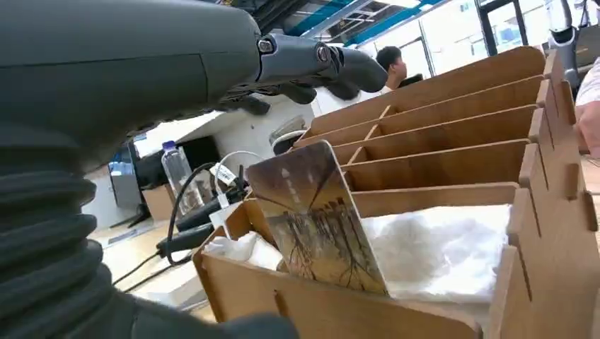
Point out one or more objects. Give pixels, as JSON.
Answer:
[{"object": "card", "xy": [318, 219]}]

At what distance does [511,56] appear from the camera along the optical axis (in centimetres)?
17.6
